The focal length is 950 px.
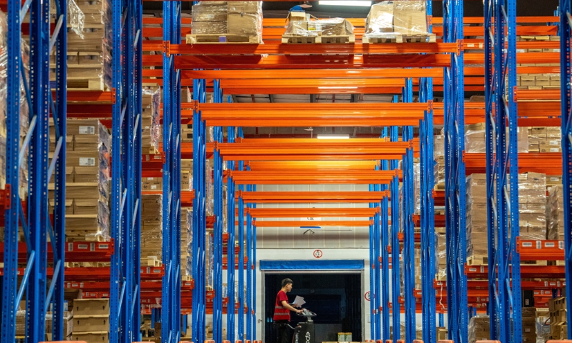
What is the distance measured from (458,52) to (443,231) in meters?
7.55

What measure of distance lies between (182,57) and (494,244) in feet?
20.9

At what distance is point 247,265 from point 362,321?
6.95 meters

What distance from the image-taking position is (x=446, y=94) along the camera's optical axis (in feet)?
55.0

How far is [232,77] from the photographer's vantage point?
1848 cm

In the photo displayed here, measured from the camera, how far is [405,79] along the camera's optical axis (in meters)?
20.8

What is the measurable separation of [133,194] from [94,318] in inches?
68.1

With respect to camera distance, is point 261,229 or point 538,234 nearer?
point 538,234

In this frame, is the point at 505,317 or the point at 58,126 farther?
the point at 505,317

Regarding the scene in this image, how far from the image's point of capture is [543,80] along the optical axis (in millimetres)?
18619

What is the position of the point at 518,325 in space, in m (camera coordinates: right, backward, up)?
(2.90, -11.76, -1.92)

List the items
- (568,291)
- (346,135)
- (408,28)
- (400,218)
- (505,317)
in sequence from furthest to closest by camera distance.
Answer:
(346,135)
(400,218)
(408,28)
(505,317)
(568,291)

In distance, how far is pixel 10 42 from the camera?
8.23m

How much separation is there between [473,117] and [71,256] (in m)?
10.6

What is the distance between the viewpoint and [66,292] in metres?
16.8

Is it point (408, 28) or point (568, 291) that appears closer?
point (568, 291)

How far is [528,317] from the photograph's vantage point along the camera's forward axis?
53.3 ft

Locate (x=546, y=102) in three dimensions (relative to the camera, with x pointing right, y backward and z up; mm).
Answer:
(3379, -12311, 895)

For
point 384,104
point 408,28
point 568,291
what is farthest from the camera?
point 384,104

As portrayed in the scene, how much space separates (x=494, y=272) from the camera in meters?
12.8

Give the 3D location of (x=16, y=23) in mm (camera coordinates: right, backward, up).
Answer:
(-2284, -8171, 1256)

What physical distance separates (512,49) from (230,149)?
36.5 ft

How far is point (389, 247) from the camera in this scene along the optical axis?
3323cm
